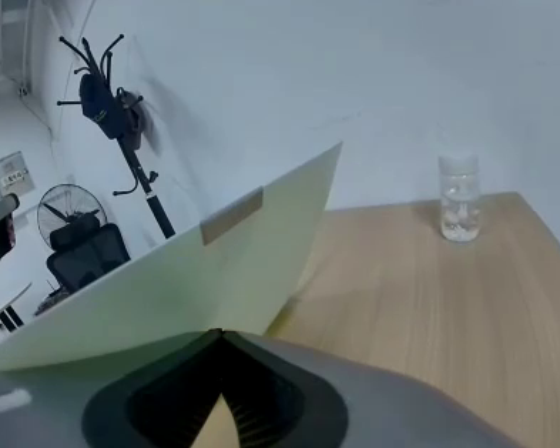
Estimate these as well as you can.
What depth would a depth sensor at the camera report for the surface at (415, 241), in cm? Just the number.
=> 39.7
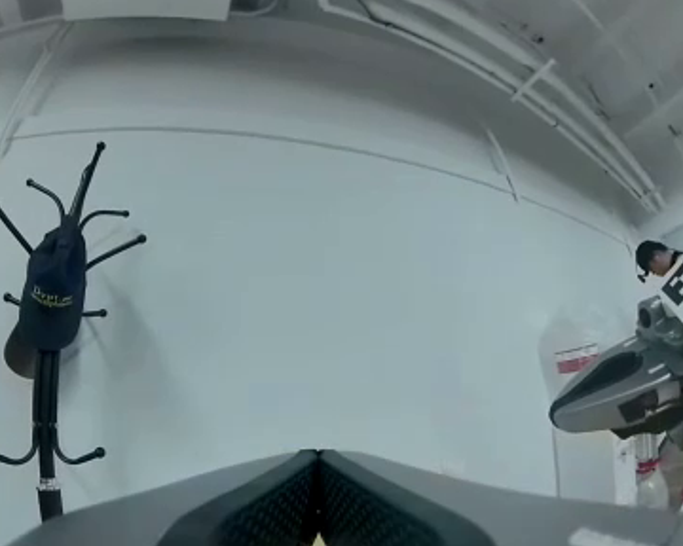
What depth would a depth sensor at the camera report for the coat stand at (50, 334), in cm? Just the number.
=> 37.7
